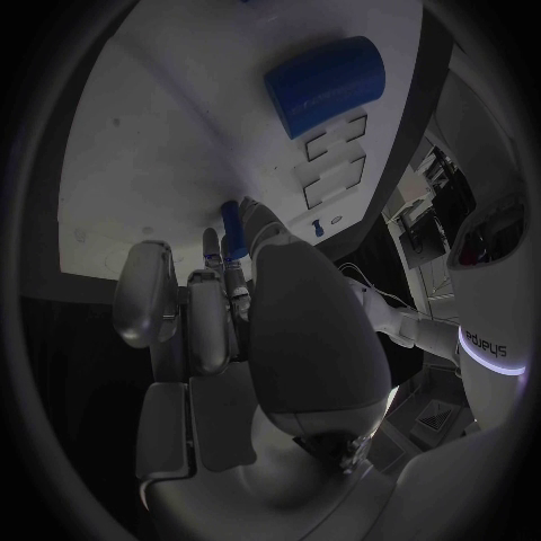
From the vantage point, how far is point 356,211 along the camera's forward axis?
10.28 inches

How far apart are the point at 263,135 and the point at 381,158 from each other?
0.16 m

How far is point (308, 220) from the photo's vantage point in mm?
212

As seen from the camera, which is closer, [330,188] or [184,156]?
[184,156]

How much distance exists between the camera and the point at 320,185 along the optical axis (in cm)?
13.0

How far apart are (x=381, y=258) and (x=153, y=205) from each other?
1.45 metres

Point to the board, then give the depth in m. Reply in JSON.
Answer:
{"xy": [157, 125], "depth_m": 0.050}

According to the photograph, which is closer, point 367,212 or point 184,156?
point 184,156

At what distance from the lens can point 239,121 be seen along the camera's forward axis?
3.03 inches

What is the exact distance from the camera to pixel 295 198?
17.0 centimetres

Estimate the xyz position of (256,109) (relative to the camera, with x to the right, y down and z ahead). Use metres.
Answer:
(-0.007, -0.080, 0.074)

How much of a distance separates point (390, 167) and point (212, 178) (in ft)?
0.80

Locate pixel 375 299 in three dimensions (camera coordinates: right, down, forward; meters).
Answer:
(0.329, 0.071, 0.386)

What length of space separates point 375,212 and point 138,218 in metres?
0.44

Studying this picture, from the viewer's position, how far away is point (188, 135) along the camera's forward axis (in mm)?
63

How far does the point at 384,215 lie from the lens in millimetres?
1148

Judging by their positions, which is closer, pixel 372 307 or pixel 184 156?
pixel 184 156

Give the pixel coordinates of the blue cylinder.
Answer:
[325,85]

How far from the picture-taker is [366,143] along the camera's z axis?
117mm
